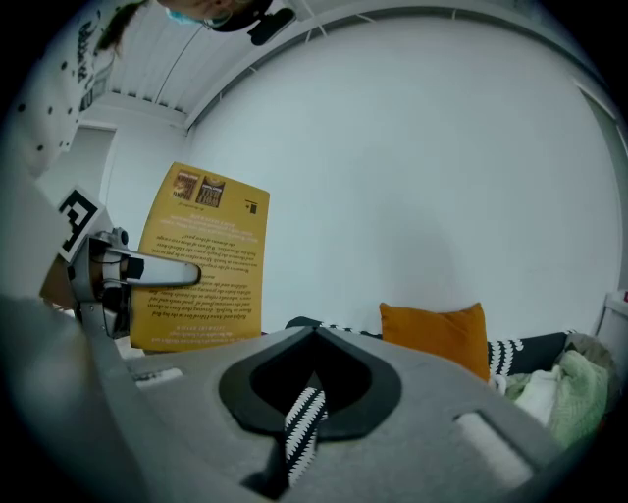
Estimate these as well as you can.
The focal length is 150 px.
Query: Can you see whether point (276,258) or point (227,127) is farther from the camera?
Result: point (227,127)
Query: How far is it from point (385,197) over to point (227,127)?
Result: 144.6 cm
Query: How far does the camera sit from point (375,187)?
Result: 50.5 cm
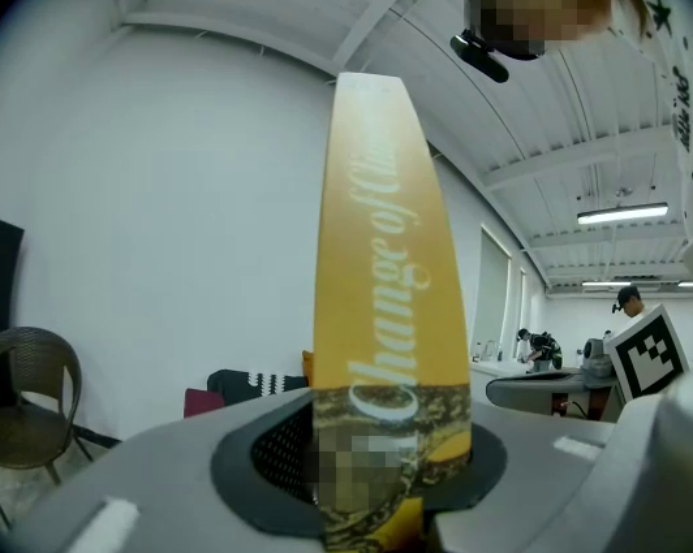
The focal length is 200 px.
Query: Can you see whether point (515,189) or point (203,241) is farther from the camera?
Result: point (515,189)
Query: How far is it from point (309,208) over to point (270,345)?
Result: 76.0 cm
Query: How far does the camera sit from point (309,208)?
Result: 108.1 cm
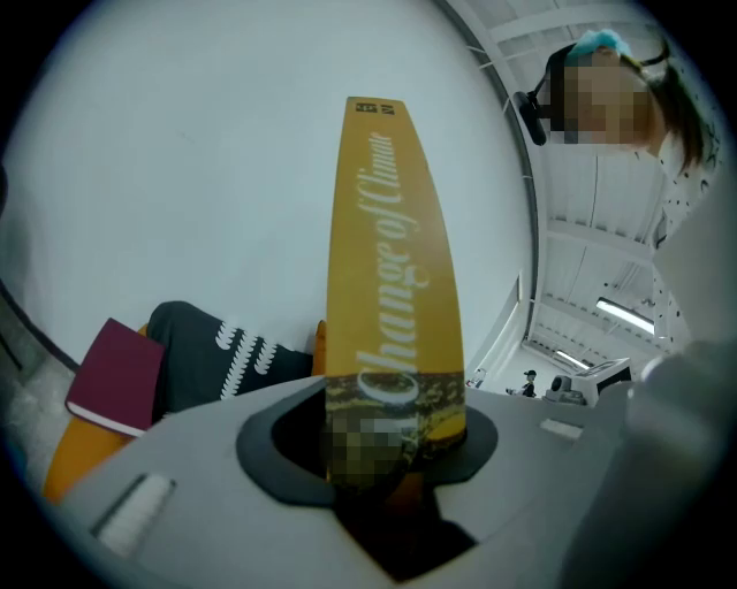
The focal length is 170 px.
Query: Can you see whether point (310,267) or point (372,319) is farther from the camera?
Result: point (310,267)
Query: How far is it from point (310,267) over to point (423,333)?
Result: 48.5 cm
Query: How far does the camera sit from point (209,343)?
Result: 35.5 cm
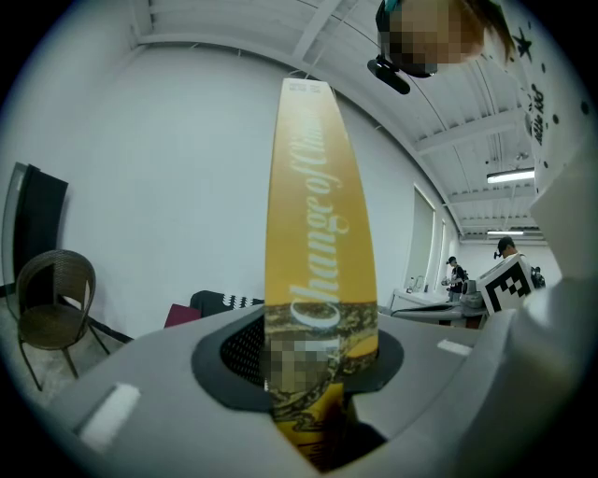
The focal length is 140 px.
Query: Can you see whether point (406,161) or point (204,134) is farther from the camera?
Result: point (406,161)
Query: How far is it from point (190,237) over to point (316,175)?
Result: 88.8 cm
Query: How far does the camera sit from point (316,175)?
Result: 7.6 cm
